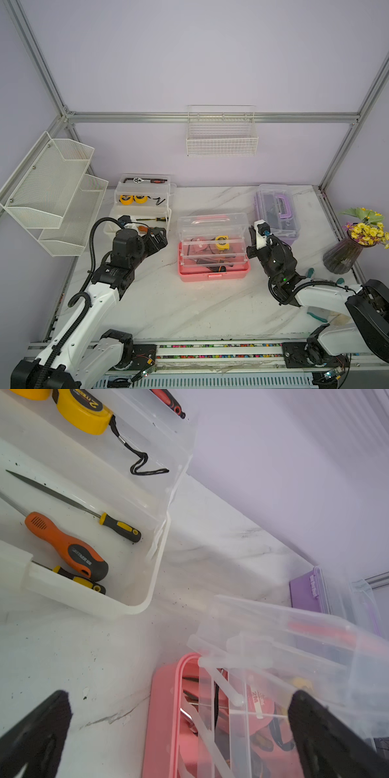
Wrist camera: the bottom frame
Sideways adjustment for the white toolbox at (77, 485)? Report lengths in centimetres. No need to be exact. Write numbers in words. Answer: left: fifteen centimetres
